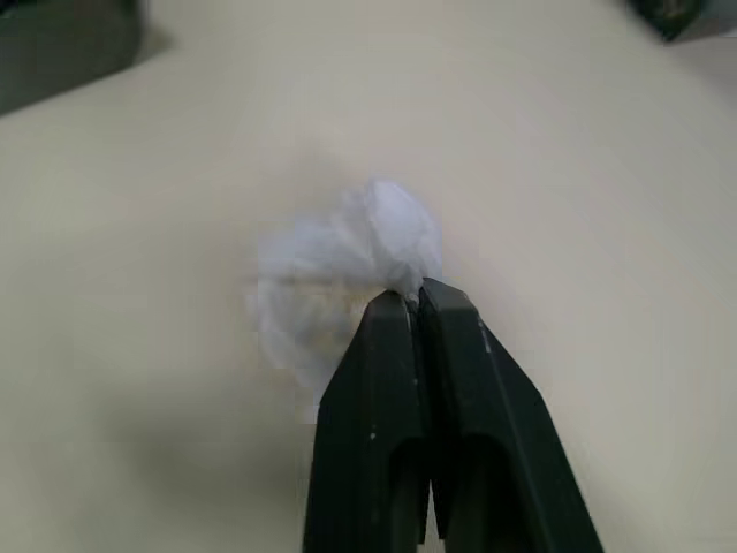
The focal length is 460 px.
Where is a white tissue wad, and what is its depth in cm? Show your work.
Pixel: (326, 267)
Endpoints: (264, 355), (410, 194)
Span in the image = √((410 − 264)² + (355 − 194)²) = 217 px
Real span ≈ 4.9 cm
Distance = focal length × real span ÷ span in the image = 460 × 4.9 ÷ 217 = 10.4 cm
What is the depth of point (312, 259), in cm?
9.8
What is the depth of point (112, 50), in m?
0.155
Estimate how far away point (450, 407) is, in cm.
6.0
